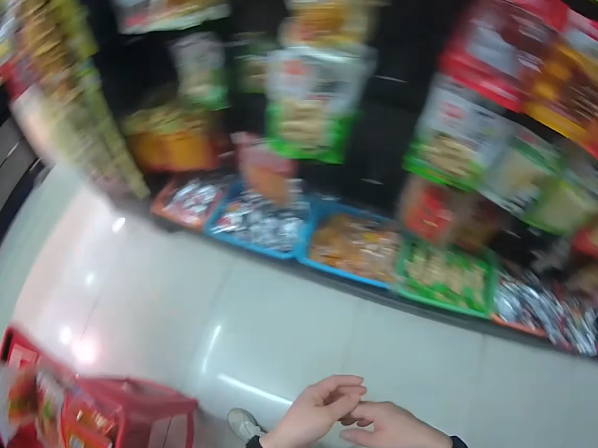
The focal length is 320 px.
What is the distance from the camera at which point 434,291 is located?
108.5cm

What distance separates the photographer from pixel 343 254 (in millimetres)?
1179

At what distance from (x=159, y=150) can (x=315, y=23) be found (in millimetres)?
736

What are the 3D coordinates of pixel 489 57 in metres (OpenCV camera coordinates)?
(0.305, -0.299, 0.424)

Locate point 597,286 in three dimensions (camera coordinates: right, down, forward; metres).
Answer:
(1.106, 0.220, 0.797)

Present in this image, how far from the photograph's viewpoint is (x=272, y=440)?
11.44 inches

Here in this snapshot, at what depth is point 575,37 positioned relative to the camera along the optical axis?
30.7 cm

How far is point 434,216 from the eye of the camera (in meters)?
0.871

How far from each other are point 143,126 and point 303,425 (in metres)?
0.943

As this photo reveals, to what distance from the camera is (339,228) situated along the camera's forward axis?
122.0cm

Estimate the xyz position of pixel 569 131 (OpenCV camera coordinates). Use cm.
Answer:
(50.0, -19.7, 43.1)

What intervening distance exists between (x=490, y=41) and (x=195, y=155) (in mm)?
986

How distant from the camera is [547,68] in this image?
0.376m

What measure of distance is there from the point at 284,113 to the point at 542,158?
582 millimetres

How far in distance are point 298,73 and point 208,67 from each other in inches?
9.46

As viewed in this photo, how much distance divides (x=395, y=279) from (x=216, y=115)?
0.837m

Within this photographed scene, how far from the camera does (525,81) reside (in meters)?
0.409

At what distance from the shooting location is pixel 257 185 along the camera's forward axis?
995mm
